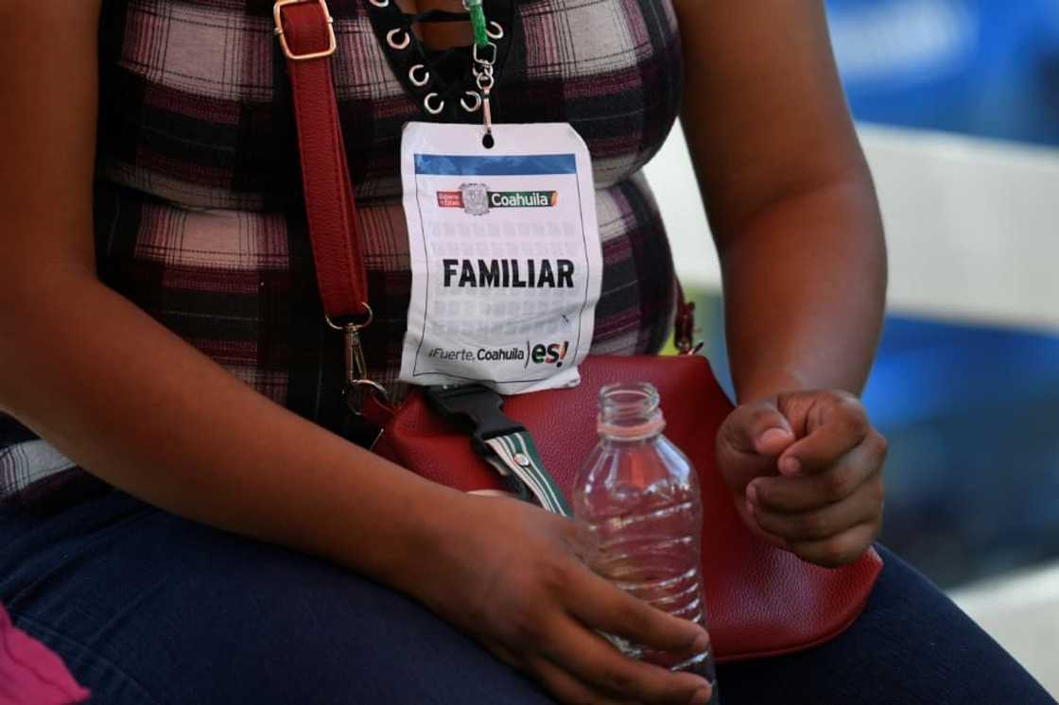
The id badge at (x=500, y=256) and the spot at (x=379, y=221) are 0.066 metres apart.
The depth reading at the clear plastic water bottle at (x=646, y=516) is 1.093 metres.
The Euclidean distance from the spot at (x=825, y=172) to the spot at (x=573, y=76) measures 0.198 metres.
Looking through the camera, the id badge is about 1.145 metres away.
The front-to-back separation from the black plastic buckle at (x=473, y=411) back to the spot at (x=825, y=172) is 0.173 metres.
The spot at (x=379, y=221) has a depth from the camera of 1.147 metres.
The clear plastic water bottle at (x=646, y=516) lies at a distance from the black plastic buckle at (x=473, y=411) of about 0.107 metres.
